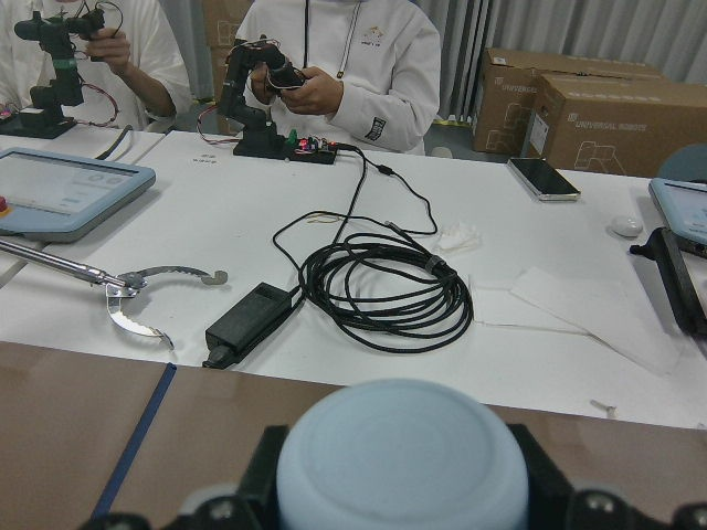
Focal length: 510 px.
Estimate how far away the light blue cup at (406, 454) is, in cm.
12.4
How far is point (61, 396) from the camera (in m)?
0.43
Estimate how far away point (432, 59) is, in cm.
132.5
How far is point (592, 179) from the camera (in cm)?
101.2
